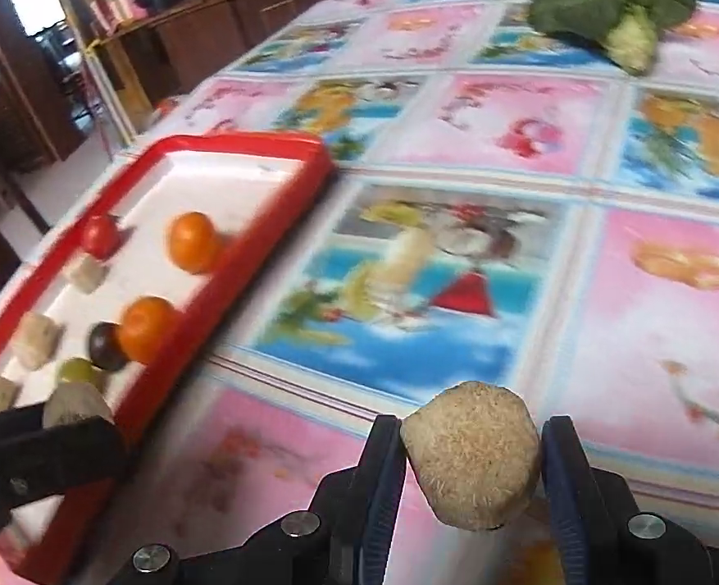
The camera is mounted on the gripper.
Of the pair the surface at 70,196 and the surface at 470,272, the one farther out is the surface at 70,196.
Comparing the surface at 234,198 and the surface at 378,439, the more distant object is the surface at 234,198.
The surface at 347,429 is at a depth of 0.195 meters.
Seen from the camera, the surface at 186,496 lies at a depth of 0.197 meters.
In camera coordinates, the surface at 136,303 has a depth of 0.244 meters.
